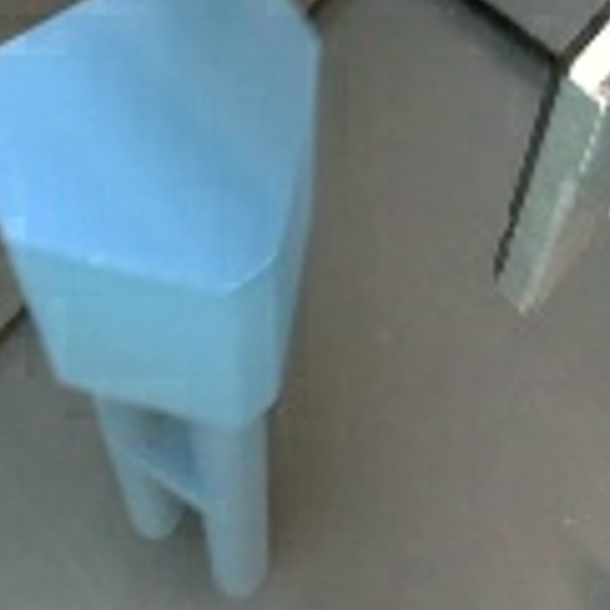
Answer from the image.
(1) Which one is less deep in the scene, the point at (214, 249) or the legs at pixel (199, 496)?
A: the point at (214, 249)
B: the legs at pixel (199, 496)
Solution: A
(2) From the camera's point of view, is the point at (83, 466) or the point at (506, 209) farther away?
A: the point at (83, 466)
B: the point at (506, 209)
Solution: B
(3) Give the 3D distance separating the legs at pixel (199, 496) and the point at (214, 249).
A: 22.3 cm
B: 14.3 cm
C: 9.2 cm
D: 34.7 cm
Solution: C
(4) Let me know how far beyond the point at (577, 113) the point at (108, 37) sits along the viewing direction.
A: 1.4 cm
B: 6.3 cm
C: 3.8 cm
D: 2.3 cm
Solution: C
(5) How far does the camera sit from the point at (390, 592)?
A: 51.8 cm
B: 206.1 cm
C: 103.3 cm
D: 26.0 cm
Solution: D
(6) I'm wondering how far the point at (83, 466) is from the point at (108, 37).
A: 6.2 cm
B: 15.2 cm
C: 9.7 cm
Solution: B
